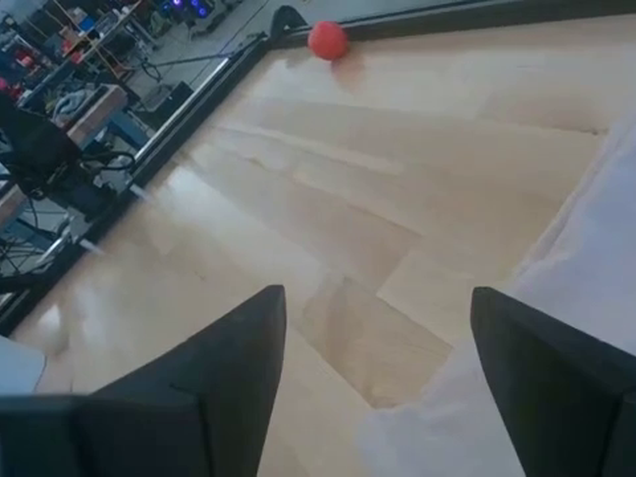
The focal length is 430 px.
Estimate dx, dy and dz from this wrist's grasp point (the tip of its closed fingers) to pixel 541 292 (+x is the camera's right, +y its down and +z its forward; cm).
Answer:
(7.9, 0.5, 7.0)

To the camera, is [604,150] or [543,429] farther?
[604,150]

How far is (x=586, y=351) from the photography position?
2.62 inches

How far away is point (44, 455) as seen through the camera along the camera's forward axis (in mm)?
38

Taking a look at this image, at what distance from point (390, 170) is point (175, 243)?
0.905 ft

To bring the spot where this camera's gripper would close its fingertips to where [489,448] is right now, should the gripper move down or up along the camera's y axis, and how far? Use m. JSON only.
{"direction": "down", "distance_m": 0.063}

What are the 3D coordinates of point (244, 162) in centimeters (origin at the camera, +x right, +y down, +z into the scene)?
(-8.4, -8.9, 50.2)

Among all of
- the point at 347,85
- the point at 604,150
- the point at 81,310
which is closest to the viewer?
the point at 604,150

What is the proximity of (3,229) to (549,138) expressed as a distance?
76.71 inches

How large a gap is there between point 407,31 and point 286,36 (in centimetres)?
26.9

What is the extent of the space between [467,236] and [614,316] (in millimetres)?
90

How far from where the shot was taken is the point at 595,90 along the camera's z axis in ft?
0.783

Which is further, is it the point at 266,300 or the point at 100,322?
the point at 100,322

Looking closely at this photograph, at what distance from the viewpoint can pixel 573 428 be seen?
2.52 inches

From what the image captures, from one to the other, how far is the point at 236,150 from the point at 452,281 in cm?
38.4

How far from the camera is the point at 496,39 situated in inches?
13.12

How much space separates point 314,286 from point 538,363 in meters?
0.224

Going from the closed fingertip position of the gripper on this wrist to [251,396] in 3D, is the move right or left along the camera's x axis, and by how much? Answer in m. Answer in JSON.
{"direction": "left", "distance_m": 0.030}

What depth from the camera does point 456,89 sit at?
32.5 cm

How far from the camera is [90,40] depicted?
167.56 inches

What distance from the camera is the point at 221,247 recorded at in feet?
1.351

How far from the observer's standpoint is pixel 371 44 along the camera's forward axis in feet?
1.568

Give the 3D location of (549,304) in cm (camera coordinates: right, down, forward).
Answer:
(9.8, 2.8, 17.5)

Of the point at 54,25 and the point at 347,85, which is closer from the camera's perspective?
the point at 347,85

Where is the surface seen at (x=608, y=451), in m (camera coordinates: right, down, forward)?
(0.040, 0.030, 0.056)

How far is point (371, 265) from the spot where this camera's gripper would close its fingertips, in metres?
0.162

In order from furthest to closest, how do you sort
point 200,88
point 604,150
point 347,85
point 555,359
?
point 200,88 → point 347,85 → point 604,150 → point 555,359
